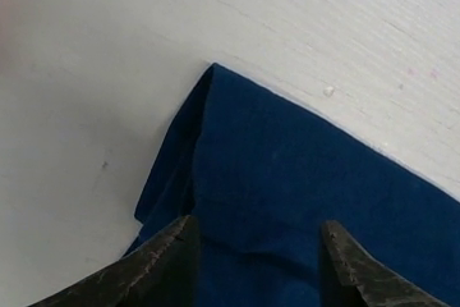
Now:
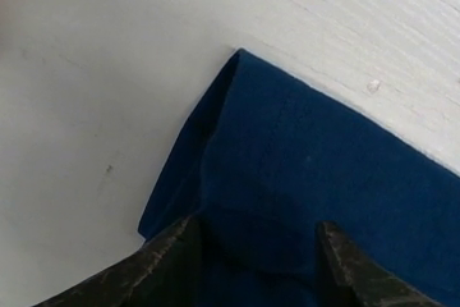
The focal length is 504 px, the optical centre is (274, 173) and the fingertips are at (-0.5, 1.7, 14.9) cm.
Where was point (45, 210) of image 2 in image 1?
[49, 202]
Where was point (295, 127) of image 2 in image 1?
[263, 128]
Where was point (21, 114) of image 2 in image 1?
[28, 119]
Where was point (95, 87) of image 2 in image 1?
[92, 95]
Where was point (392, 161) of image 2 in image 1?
[346, 155]
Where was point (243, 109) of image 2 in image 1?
[218, 112]
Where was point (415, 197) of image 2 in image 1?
[366, 185]
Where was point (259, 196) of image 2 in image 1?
[235, 186]
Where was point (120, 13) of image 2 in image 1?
[113, 33]
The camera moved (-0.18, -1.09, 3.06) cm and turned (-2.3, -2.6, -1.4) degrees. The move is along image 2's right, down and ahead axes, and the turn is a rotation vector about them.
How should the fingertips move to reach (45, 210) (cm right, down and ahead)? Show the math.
Match in image 1: (49, 202)
Lens distortion: small
With the camera's turn undone = (49, 202) rotated by (2.3, 2.6, 1.4) degrees = (76, 176)
Shift in y = 176 - 210 = -34 px
Pixels from centre = 176 - 173 = 3 px
Depth = (focal length · move down - pixels from centre · move ahead) / shift = (504 · (-1.09) - 3 · 3.06) / (-34) = (-549.36 - 9.18) / (-34) = -558.54 / (-34) = 16.4 cm
Right of the camera = (x - centre x) · depth / focal length = (45 - 274) · 16.4 / 504 = -7.5 cm
Down from the camera = (y - centre y) · depth / focal length = (210 - 173) · 16.4 / 504 = 1.2 cm
From the fingertips = (right, down, depth) - fingertips = (-7.5, 1.2, 16.4) - (-0.5, 1.7, 14.9) = (-7.0, -0.5, 1.5) cm
Between the fingers? no
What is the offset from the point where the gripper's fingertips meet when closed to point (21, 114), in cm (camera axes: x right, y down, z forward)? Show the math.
Match in image 1: (28, 119)
Lens distortion: small
With the camera's turn undone = (28, 119) rotated by (2.3, 2.6, 1.4) degrees = (56, 94)
Shift in x = 56 - 21 = 35 px
Pixels from centre = 56 - 274 = -218 px
Depth = (focal length · move right - pixels from centre · move ahead) / shift = (504 · (-0.18) - (-218) · 3.06) / 35 = (-90.72 - (-667.08)) / 35 = 576.36 / 35 = 16.5 cm
Right of the camera = (x - centre x) · depth / focal length = (21 - 274) · 16.5 / 504 = -8.3 cm
Down from the camera = (y - centre y) · depth / focal length = (114 - 173) · 16.5 / 504 = -1.9 cm
From the fingertips = (right, down, depth) - fingertips = (-8.3, -1.9, 16.5) - (-0.5, 1.7, 14.9) = (-7.8, -3.6, 1.6) cm
Between the fingers? no
